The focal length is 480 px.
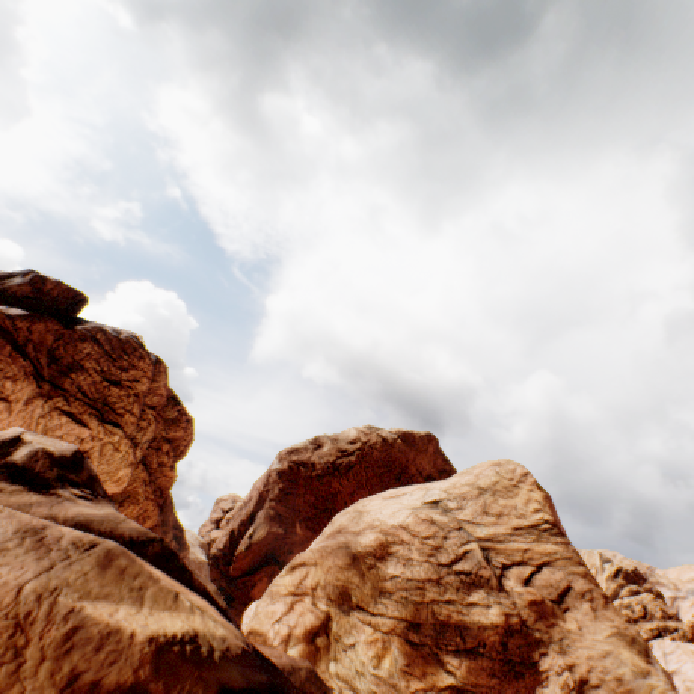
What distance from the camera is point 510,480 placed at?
37.3 m

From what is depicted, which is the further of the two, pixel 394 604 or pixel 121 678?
pixel 394 604

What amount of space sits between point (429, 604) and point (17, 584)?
26903 mm

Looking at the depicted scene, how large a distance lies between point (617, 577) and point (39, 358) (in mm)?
82797

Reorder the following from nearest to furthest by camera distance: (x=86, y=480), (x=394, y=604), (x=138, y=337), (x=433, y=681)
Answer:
(x=86, y=480) → (x=433, y=681) → (x=394, y=604) → (x=138, y=337)

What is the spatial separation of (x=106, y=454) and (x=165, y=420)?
22.2 ft

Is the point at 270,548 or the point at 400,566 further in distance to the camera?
the point at 270,548

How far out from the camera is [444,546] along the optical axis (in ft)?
95.2

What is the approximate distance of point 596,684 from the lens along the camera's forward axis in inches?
885

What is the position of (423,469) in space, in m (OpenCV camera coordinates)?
(9.46, 15.34, 58.18)

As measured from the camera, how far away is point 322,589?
27.8 meters

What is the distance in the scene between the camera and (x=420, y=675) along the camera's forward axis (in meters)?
24.0

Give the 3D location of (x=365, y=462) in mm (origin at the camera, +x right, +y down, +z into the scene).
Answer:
(2291, 13405, 54413)

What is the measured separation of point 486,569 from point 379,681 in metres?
8.75

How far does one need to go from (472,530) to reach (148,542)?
28.7m

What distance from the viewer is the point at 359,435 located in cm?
5755

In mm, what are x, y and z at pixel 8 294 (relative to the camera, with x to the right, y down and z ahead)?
(-19091, -2784, 28378)

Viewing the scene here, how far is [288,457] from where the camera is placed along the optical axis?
5412 cm

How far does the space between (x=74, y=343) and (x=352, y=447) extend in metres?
34.3

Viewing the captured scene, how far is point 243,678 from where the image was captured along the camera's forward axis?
3.20 m

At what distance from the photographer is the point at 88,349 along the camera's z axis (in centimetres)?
2871

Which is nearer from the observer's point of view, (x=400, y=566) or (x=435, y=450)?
(x=400, y=566)

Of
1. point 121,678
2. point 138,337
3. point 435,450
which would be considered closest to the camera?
point 121,678
